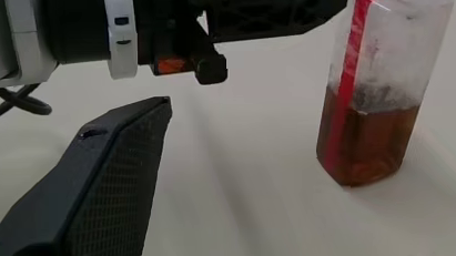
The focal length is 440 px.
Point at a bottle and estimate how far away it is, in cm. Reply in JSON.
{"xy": [394, 24], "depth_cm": 22.8}
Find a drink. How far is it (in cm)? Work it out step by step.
Position in the image: (374, 140)
Edge pixels: (320, 133), (405, 150)
Apparent span = sqrt((405 - 320)^2 + (150 - 133)^2) = 87 px
Physical span: about 5.7 cm
Distance = focal length * physical span / apparent span = 440 * 5.7 / 87 = 28.8 cm
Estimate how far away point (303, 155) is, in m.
0.309
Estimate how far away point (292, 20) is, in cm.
22.1
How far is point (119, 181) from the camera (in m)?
0.073
